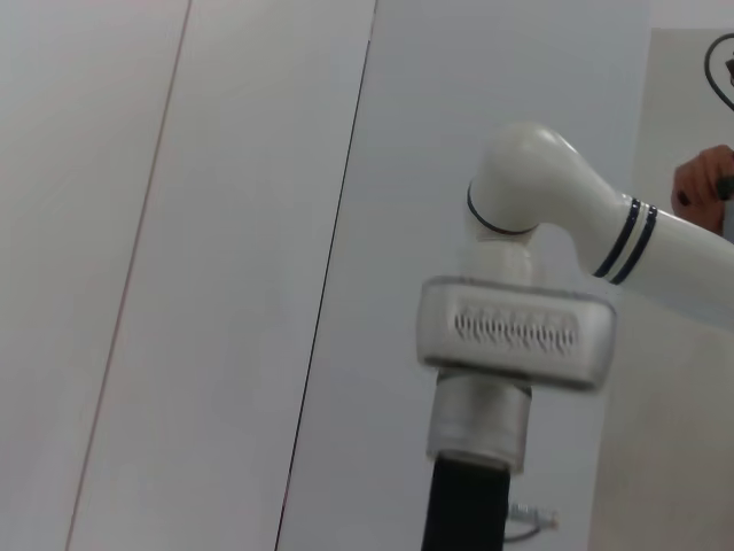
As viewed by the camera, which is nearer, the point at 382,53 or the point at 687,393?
the point at 382,53

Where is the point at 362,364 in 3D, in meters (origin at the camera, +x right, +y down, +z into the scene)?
(0.005, 0.117, 0.949)

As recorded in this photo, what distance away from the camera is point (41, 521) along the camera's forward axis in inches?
21.13

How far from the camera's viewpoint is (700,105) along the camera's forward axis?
1786mm

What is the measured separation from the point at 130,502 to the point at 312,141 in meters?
0.498

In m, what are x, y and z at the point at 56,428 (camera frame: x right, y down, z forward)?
(-0.233, 0.115, 0.542)

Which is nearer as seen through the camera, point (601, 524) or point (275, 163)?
point (275, 163)

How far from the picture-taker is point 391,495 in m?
0.903

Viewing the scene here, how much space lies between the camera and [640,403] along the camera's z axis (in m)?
1.625

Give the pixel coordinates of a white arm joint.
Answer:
(530,178)

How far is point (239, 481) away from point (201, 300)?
22.7 cm

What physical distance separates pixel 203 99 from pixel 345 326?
0.390m

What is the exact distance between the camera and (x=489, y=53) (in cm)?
102.4

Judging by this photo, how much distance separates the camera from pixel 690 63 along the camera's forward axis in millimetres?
1816

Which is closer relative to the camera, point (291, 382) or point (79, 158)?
point (79, 158)

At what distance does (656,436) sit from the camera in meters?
1.604

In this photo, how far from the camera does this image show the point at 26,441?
0.518 meters

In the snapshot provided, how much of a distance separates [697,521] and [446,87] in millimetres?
1154
